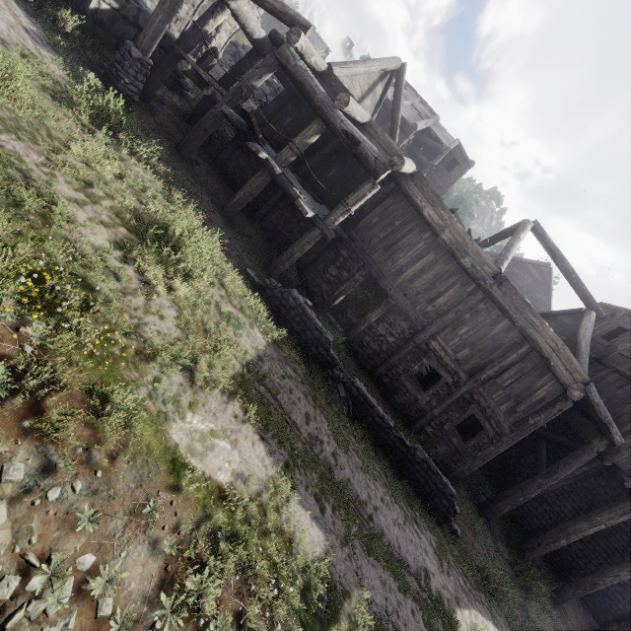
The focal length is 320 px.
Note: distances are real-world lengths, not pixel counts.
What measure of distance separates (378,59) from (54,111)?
1210cm

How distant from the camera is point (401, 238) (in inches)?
434

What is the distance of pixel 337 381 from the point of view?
866 centimetres

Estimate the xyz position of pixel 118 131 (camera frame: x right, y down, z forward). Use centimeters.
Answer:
(-447, -418, 717)

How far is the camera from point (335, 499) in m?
5.82

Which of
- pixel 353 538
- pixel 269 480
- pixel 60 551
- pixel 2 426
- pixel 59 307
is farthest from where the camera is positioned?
pixel 353 538

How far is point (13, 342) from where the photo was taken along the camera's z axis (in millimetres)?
3289

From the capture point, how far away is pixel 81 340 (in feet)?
12.6

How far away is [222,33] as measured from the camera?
1703 centimetres

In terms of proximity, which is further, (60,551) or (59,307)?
(59,307)

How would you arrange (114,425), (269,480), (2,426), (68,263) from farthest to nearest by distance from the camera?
(269,480)
(68,263)
(114,425)
(2,426)

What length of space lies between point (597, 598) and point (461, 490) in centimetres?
993

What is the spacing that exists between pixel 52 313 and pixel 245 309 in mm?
3837

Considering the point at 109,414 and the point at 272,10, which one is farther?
the point at 272,10

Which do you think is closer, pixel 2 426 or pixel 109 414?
pixel 2 426

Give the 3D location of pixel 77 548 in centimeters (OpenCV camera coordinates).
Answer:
(-207, 203, 275)

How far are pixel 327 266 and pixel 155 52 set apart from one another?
390 inches

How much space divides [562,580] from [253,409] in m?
18.4

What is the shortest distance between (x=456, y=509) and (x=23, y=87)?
1345 centimetres

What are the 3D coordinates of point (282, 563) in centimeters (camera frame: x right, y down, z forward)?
(-43, 324, 412)

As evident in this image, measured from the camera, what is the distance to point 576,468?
37.8ft

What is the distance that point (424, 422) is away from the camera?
11.8 meters

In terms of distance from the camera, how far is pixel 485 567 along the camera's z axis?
952cm
